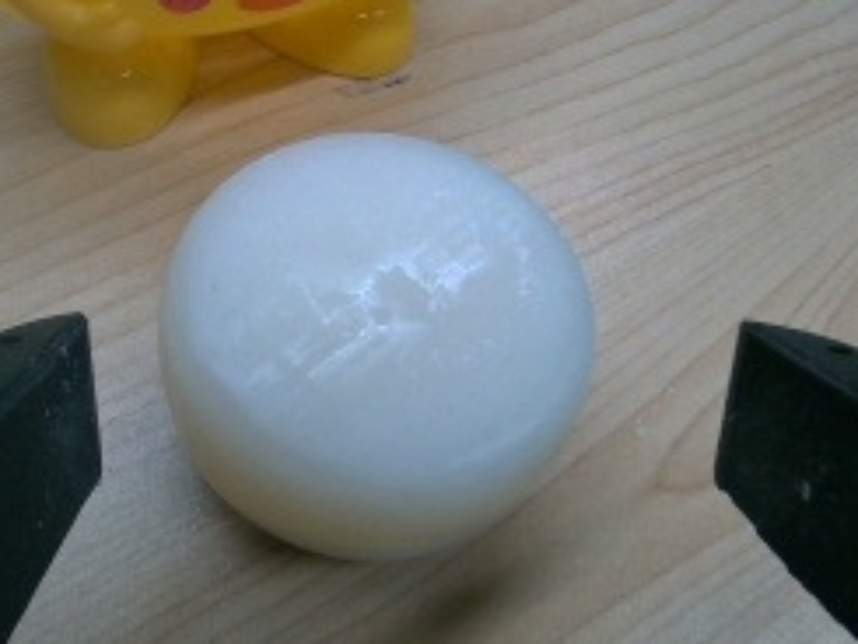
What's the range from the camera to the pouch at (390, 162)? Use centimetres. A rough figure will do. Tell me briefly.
I can't see the pouch here.
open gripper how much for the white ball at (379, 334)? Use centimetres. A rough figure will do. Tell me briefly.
To grasp the white ball at (379, 334), the gripper must open about 6 cm.
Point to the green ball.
No green ball in view, so I can't say.
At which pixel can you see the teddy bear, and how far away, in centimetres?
I can't see the teddy bear here.
